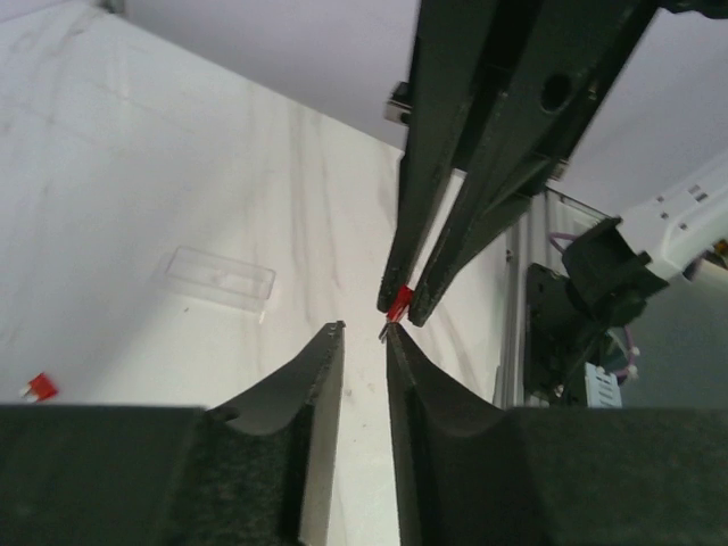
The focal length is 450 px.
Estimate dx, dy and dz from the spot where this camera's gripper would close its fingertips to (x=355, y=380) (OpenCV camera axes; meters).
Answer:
(-0.002, 0.077, 0.253)

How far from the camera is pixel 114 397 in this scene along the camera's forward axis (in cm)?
32.8

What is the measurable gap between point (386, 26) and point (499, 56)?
557mm

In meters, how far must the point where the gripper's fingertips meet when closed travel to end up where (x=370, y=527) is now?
0.248

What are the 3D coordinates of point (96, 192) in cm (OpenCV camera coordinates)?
(-26.8, -8.2, 44.1)

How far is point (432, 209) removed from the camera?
149 mm

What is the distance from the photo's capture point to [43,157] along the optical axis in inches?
17.56

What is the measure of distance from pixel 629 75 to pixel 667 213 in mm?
307

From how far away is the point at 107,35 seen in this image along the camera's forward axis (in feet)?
2.012

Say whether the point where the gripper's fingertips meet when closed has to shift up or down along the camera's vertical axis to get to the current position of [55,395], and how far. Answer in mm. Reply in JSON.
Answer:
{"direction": "down", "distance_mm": 69}

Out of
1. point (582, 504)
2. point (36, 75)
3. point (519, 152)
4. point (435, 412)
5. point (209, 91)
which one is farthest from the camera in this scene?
point (209, 91)

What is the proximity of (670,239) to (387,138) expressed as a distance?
0.444 m

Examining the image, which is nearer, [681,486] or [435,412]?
[681,486]

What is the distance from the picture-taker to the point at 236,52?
697 mm

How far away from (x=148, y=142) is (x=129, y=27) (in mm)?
266

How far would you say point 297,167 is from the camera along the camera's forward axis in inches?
22.30

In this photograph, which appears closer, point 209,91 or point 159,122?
point 159,122

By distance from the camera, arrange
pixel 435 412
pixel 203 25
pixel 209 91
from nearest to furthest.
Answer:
pixel 435 412
pixel 209 91
pixel 203 25

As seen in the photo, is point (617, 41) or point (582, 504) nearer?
point (582, 504)

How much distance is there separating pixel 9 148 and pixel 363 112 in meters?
0.458

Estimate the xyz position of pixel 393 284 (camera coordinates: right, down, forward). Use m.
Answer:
(0.010, 0.003, 0.147)

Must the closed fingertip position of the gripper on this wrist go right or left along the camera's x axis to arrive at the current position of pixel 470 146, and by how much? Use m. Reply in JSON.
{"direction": "right", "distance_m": 0.041}

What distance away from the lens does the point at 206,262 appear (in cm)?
43.0

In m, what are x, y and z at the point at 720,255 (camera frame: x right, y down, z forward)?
(0.629, -0.035, 0.777)

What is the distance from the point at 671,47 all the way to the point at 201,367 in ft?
2.199

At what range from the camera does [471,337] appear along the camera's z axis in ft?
1.587

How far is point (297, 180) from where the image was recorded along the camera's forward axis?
552 mm
